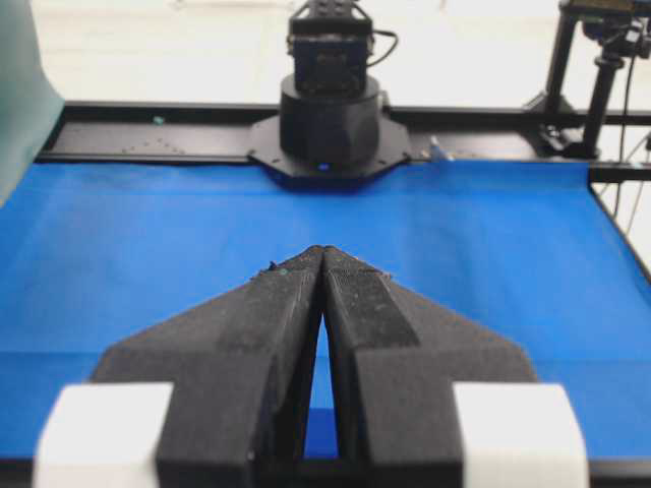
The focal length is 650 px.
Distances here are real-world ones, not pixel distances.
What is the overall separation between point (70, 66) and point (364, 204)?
2201 mm

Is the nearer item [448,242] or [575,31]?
[448,242]

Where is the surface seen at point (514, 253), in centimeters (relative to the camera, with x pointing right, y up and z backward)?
(19.9, -1.3, -64.5)

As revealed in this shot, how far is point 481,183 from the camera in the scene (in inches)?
29.57

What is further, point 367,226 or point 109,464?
point 367,226

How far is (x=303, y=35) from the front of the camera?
0.711 m

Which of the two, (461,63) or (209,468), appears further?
(461,63)

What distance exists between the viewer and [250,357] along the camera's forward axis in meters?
0.091

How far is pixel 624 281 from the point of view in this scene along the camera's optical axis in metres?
0.609

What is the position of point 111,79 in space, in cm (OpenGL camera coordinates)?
(-76.0, 60.2, -242.1)

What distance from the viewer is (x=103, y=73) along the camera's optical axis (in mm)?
2488

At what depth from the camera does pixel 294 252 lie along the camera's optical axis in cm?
64.0

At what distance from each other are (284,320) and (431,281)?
51.5 centimetres

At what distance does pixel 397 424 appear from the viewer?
0.254 feet

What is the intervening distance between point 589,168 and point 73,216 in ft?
1.940

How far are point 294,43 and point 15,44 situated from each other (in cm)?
35.3

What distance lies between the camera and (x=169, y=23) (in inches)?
120.23

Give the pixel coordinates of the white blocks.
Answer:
[102,432]
